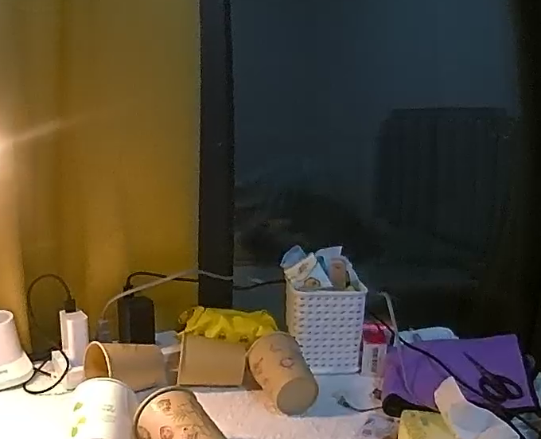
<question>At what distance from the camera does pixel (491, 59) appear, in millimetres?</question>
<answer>Roughly 1093 millimetres.</answer>
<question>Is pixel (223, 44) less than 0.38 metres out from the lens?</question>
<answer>No</answer>
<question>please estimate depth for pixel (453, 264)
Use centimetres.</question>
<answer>The camera is 104.0 centimetres from pixel (453, 264).</answer>
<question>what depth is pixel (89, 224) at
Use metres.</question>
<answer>Estimated at 0.607 metres.</answer>
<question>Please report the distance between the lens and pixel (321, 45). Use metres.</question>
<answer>It's roughly 0.838 metres from the lens.</answer>
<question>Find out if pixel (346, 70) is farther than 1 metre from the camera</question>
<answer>No</answer>
